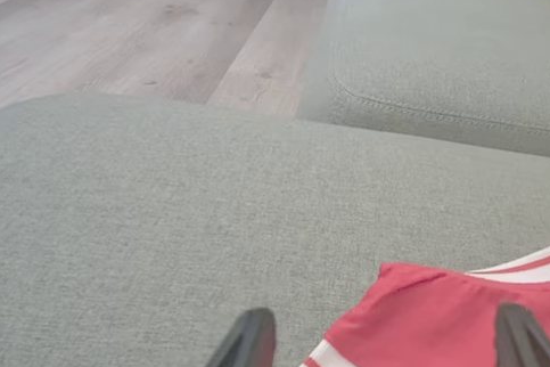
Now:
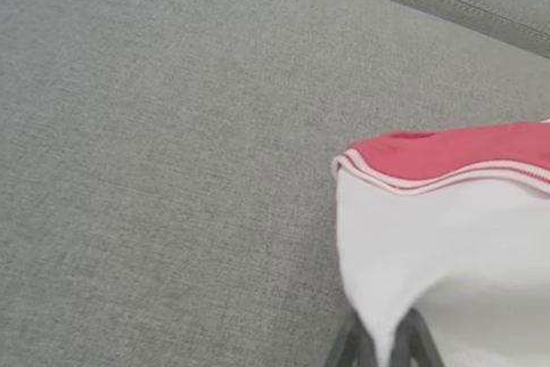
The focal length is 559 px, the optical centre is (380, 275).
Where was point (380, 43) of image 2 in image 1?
[355, 178]
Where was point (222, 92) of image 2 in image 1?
[210, 259]
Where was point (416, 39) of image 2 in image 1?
[388, 166]
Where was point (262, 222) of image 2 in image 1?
out of view
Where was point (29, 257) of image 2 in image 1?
out of view
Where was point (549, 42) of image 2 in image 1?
[521, 132]
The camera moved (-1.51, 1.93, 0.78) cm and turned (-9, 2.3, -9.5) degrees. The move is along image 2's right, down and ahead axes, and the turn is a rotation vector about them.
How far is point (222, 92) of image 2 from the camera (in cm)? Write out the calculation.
Same point in image 1: (210, 259)
Lens distortion: small
Without the rotation = (210, 259) rotated by (9, -2.3, 9.5) degrees = (194, 139)
Parallax in y = 139 - 92 = 47 px
Pixels from centre = 139 - 275 = -136 px
Depth = (focal length · move down - pixels from centre · move ahead) / parallax = (559 · 1.93 - (-136) · 0.78) / 47 = (1078.87 - (-106.08)) / 47 = 1184.95 / 47 = 25.2 cm
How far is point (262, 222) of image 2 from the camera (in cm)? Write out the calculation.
Same point in image 1: out of view, so can't triangulate
Estimated depth ≈ 20.6 cm
